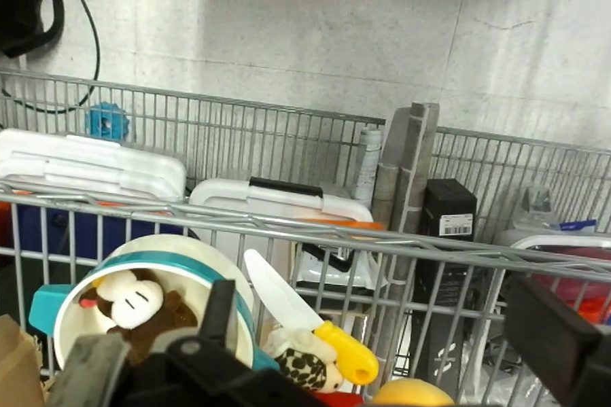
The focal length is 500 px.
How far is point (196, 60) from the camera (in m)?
1.00
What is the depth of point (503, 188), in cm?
96.3
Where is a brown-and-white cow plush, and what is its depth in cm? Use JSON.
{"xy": [145, 311], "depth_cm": 32.6}
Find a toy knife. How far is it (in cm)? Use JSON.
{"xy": [287, 306], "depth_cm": 36.0}
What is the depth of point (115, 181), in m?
0.77
